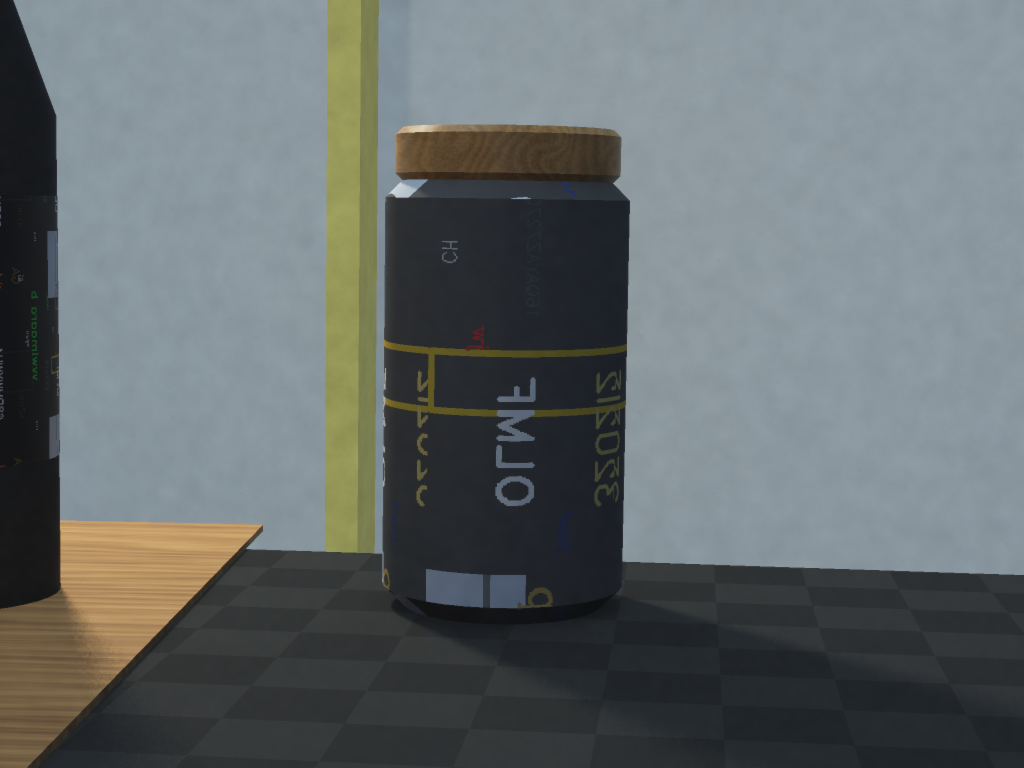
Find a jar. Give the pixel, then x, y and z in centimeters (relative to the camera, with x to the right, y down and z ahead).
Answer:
(505, 372), at (-0.2, -0.3, 49.8)

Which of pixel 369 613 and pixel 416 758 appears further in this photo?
pixel 369 613

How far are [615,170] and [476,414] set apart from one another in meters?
0.081

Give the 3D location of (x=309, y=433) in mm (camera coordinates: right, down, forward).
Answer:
(-440, 108, 3975)

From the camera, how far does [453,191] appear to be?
0.498 metres

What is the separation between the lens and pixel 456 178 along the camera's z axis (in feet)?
1.643

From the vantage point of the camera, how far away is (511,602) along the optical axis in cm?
50.4

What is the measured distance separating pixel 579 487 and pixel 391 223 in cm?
9.1

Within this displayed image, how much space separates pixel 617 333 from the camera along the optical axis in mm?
516

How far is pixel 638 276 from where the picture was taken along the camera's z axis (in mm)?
3693

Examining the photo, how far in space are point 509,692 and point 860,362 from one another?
10.472 feet

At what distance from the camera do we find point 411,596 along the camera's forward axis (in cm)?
51.5

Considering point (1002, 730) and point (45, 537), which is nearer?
point (1002, 730)

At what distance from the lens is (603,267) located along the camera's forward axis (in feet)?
1.666

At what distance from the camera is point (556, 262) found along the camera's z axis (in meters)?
0.498

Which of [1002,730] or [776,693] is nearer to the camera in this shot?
[1002,730]

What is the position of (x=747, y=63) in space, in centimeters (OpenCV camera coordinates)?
(46.1, -62.7, 358.1)

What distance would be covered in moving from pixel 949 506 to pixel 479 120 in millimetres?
1225
